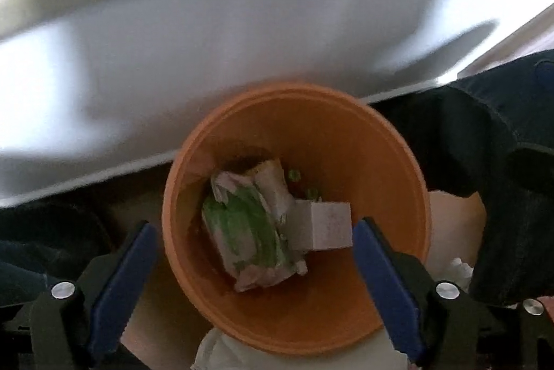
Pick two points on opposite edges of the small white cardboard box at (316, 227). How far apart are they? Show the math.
Physical size ≈ 6.1 cm
Edge pixels: (316, 251), (318, 201)
Size in the image = sqrt((318 - 316)^2 + (251 - 201)^2) = 50 px
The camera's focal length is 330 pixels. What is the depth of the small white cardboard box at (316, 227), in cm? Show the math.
Depth = focal length * physical size / size in the image = 330 * 6.1 / 50 = 40.3 cm
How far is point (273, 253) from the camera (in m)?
0.420
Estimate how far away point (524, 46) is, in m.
0.400
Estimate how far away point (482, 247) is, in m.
0.254
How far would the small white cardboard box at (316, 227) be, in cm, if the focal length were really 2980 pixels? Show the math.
Depth = focal length * physical size / size in the image = 2980 * 6.1 / 50 = 363.6 cm
